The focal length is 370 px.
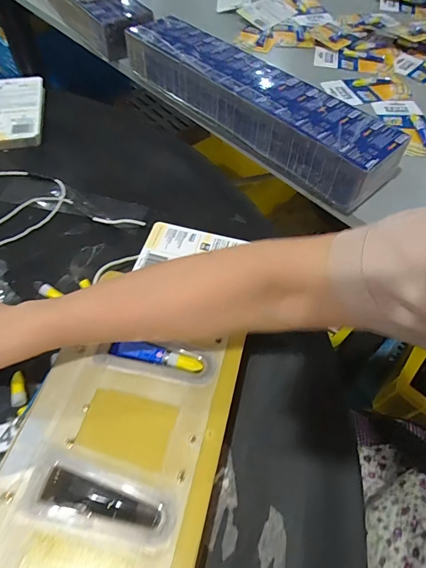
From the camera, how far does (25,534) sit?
0.914 ft

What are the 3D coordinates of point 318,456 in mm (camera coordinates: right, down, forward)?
(96, 155, 348)

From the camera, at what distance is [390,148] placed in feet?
1.64

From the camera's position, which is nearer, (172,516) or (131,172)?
(172,516)

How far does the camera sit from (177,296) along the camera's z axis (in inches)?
11.15

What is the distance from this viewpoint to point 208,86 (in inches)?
23.32

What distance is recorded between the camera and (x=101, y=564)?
0.27 m

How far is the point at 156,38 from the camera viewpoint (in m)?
0.66

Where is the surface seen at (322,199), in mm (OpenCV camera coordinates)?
(163, -128, 551)

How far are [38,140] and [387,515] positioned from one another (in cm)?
65.4

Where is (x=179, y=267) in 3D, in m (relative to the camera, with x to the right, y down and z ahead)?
(-0.026, -0.013, 0.290)

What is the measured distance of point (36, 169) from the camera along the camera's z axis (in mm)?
570

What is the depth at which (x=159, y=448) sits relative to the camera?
314mm

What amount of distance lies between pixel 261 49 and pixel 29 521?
941 millimetres

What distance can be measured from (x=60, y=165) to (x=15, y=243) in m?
0.16

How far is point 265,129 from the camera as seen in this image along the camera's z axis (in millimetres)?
556

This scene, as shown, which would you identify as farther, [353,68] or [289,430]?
[353,68]

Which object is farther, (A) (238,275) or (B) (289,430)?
(B) (289,430)

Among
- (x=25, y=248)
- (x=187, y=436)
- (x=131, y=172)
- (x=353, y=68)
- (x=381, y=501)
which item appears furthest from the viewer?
(x=353, y=68)

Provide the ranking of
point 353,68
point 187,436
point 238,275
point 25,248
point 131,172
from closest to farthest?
point 238,275, point 187,436, point 25,248, point 131,172, point 353,68

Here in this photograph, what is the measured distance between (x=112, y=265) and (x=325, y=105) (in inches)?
15.64

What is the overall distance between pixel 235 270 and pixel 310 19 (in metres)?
1.01

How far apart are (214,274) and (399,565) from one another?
266mm
